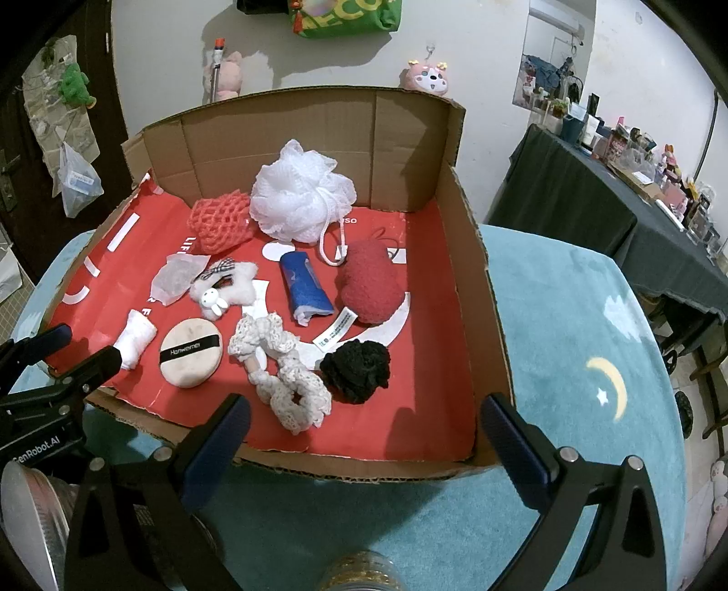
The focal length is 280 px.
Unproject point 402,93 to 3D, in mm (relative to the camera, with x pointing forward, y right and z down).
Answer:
(189, 33, -197)

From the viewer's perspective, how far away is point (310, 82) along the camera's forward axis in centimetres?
73.4

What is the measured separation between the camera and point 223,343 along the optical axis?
0.189m

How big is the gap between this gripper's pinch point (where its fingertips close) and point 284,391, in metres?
0.053

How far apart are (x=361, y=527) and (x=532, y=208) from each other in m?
1.049

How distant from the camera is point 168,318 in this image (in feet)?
0.654

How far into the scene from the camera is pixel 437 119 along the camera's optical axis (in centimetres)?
20.5

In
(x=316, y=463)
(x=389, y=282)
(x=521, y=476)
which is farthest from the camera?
(x=389, y=282)

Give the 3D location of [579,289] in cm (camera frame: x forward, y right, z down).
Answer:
(24.8, 24.5, -2.9)

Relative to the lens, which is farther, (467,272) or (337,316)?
(337,316)

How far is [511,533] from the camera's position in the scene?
0.387 feet

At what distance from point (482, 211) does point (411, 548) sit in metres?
1.280

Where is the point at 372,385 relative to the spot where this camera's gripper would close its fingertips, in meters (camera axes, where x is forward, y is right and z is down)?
(0.018, 0.003, 0.001)

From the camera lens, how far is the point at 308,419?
0.490ft

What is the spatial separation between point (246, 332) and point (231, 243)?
4.95 inches

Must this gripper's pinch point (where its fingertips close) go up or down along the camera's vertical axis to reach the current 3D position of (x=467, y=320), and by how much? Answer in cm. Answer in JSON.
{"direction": "up", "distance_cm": 3.4}

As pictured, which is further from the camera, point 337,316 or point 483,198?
point 483,198

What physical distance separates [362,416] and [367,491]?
0.047 m

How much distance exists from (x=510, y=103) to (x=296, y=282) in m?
1.091

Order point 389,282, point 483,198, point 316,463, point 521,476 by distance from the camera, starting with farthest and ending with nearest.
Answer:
point 483,198
point 389,282
point 316,463
point 521,476

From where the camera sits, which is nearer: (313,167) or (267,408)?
(267,408)

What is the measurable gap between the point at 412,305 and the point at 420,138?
161mm

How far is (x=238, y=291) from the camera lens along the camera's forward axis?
0.669 ft

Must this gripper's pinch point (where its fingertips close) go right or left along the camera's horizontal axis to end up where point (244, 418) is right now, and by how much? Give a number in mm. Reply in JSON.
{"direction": "left", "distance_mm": 47}

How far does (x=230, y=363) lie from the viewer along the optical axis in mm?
180

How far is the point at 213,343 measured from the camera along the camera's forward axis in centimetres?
17.6

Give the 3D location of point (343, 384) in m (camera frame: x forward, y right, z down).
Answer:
(0.154, -0.012, 0.039)
